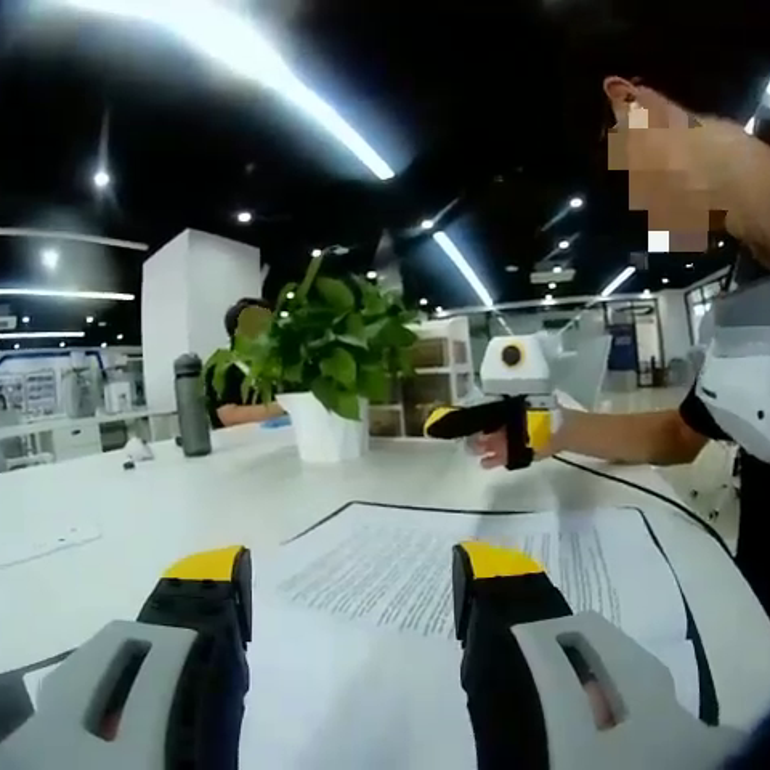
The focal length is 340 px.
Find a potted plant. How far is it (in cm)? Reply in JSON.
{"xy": [326, 356], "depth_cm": 49.9}
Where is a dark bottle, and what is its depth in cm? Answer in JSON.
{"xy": [194, 424], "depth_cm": 70.8}
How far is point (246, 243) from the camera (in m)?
3.634
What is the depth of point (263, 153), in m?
2.342
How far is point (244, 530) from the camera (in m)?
0.318
